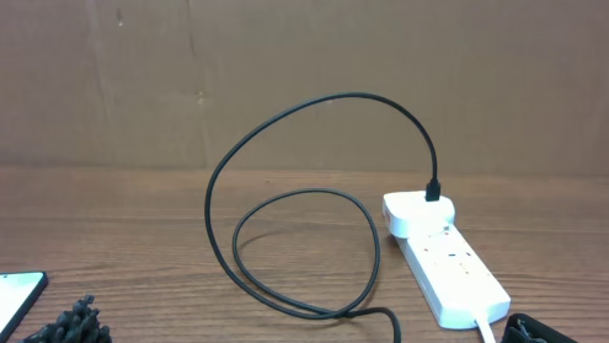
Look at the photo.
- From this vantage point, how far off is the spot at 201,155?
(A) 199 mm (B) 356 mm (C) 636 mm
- C
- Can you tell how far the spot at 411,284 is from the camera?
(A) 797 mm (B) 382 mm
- B
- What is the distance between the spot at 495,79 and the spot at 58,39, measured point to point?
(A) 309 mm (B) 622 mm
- B
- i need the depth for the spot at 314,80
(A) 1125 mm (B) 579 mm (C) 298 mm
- B
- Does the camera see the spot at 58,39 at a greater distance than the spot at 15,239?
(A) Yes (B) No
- A
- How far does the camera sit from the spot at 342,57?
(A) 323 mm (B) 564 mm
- B
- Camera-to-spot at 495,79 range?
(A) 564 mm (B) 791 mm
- A
